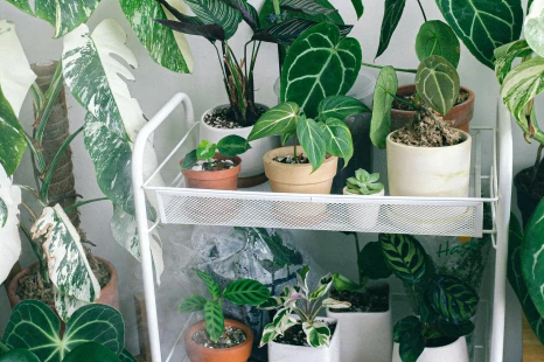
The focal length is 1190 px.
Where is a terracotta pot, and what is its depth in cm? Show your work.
Pixel: (103, 297)
Opposite edges: (7, 286), (118, 287)
Span in pixels = √((118 − 7)² + (287 − 286)²) = 111 px
Real span ≈ 16.1 cm
Depth = focal length × real span / span in pixels = 1190 × 16.1 / 111 = 172.6 cm
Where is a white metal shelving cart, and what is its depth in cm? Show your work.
Pixel: (335, 220)
Opposite edges: (139, 241), (503, 311)
Span in pixels = √((503 − 139)² + (311 − 241)²) = 371 px
Real span ≈ 47.0 cm
Depth = focal length × real span / span in pixels = 1190 × 47.0 / 371 = 150.8 cm
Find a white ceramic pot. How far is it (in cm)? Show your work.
Pixel: (244, 132)
Opposite edges: (200, 119), (264, 165)
Span in pixels = √((264 − 200)² + (165 − 119)²) = 79 px
Real span ≈ 10.5 cm
Depth = focal length × real span / span in pixels = 1190 × 10.5 / 79 = 158.2 cm
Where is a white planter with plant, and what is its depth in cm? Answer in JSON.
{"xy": [304, 335], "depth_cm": 155.3}
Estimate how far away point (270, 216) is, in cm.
149.0
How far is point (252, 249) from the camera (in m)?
1.646
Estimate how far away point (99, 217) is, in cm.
191.1
